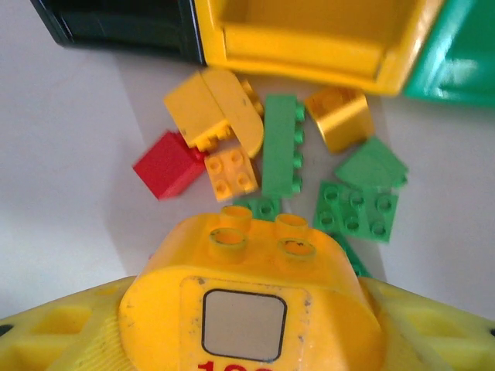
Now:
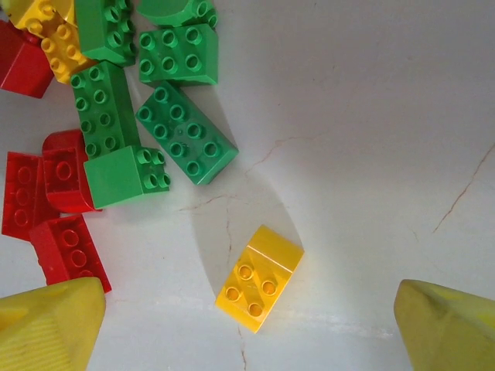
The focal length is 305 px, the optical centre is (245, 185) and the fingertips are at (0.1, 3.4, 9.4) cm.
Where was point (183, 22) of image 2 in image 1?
[380, 192]
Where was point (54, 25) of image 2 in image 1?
[224, 145]
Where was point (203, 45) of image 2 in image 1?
[392, 216]
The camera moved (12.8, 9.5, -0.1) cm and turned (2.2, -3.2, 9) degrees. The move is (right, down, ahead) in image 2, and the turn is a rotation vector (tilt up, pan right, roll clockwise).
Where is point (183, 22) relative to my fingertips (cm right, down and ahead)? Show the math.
In image 1: (380, 192)
Lens distortion: small
Without the rotation = (380, 192) rotated by (-2.2, 3.2, -9) degrees = (401, 181)
Disparity in x = 401 - 183 = 218 px
Pixels from centre = 401 - 245 = 156 px
Depth = (focal length · move right - pixels from centre · move ahead) / disparity = (305 · 12.8 - 156 · (-0.1)) / 218 = (3904 - (-15.6)) / 218 = 3919.6 / 218 = 18.0 cm
Right of the camera ≈ -3.7 cm
Down from the camera ≈ -9.8 cm
Offset = (right, down, depth) - fingertips = (-3.7, -9.8, 18.0) - (0.1, 3.4, 9.4) = (-3.8, -13.2, 8.6) cm
Between the fingers? no
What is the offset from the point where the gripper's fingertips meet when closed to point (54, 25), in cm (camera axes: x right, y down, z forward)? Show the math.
In image 1: (224, 145)
Lens distortion: small
Without the rotation = (224, 145) rotated by (-2.2, 3.2, -9) degrees = (236, 159)
Disparity in x = 236 - 54 = 182 px
Pixels from centre = 236 - 245 = -9 px
Depth = (focal length · move right - pixels from centre · move ahead) / disparity = (305 · 12.8 - (-9) · (-0.1)) / 182 = (3904 - 0.9) / 182 = 3903.1 / 182 = 21.4 cm
Right of the camera ≈ -13.6 cm
Down from the camera ≈ -11.4 cm
Offset = (right, down, depth) - fingertips = (-13.6, -11.4, 21.4) - (0.1, 3.4, 9.4) = (-13.7, -14.8, 12.0) cm
Between the fingers? no
